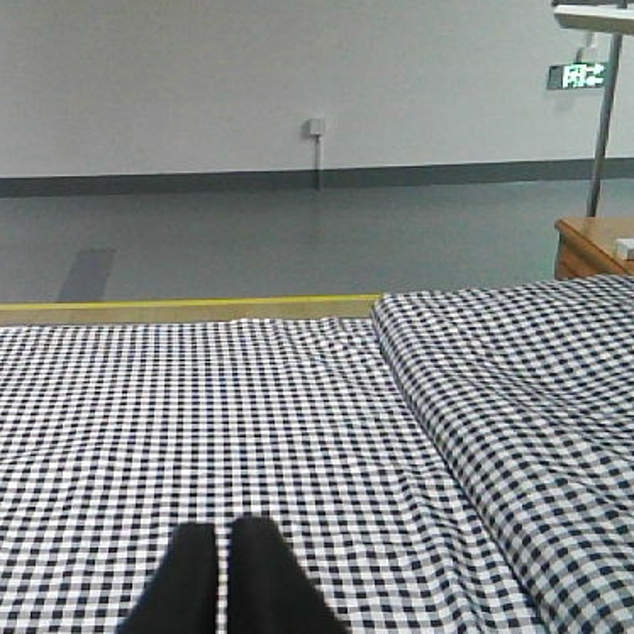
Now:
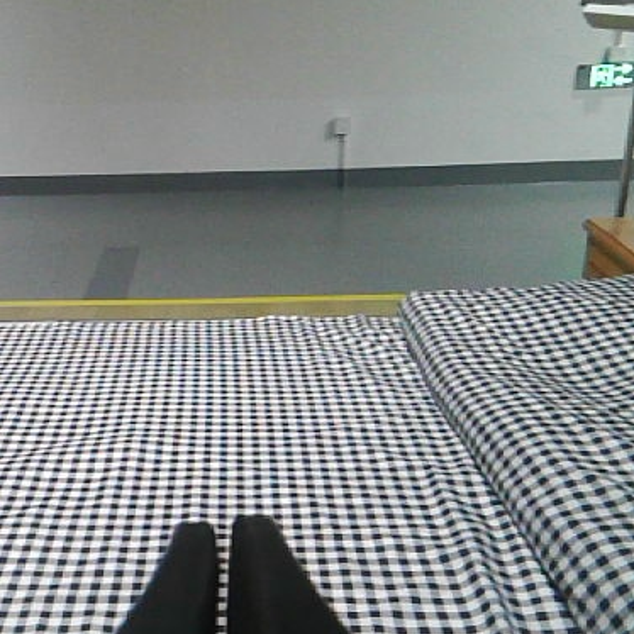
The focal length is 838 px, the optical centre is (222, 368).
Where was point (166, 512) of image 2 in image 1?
[135, 521]
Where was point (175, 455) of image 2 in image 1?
[145, 462]
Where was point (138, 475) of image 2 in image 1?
[107, 484]
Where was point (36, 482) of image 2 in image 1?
[2, 492]
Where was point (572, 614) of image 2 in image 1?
[543, 620]
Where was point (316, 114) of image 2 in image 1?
[291, 114]
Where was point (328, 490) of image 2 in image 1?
[299, 497]
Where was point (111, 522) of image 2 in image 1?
[78, 533]
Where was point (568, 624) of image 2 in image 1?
[539, 631]
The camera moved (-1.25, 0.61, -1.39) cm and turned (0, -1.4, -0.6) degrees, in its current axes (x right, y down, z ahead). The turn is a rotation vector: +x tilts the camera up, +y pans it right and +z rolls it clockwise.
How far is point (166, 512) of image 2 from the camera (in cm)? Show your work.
In image 1: (135, 521)
Lens distortion: small
Corrected for the turn = (135, 521) rotated by (0, 1.4, 0.6) degrees = (154, 520)
Parallax in x = 154 − 166 = -12 px
Pixels from centre = 154 − 222 = -68 px
Depth = (focal length × move right − pixels from centre × move ahead) / parallax = (838 × (-1.25) − (-68) × (-1.39)) / (-12) = (-1047.5 − 94.52) / (-12) = -1142.02 / (-12) = 95.2 cm
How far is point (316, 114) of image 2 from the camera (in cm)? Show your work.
In image 1: (291, 114)
Lens distortion: small
Corrected for the turn = (291, 114) rotated by (0, 1.4, 0.6) degrees = (314, 114)
Parallax in x = 314 − 316 = -2 px, too small to triangulate
Depth by eye ≈ 451.7 cm
